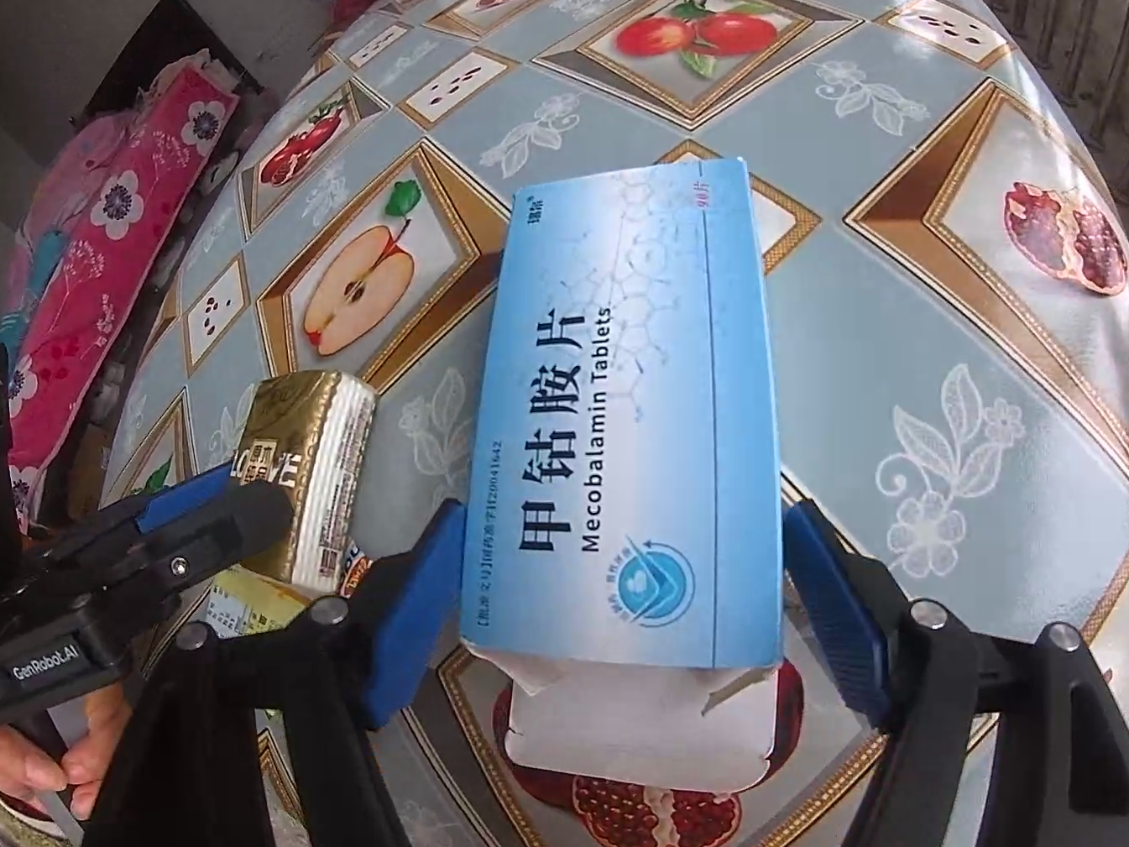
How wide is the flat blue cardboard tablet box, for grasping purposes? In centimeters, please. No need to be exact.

7

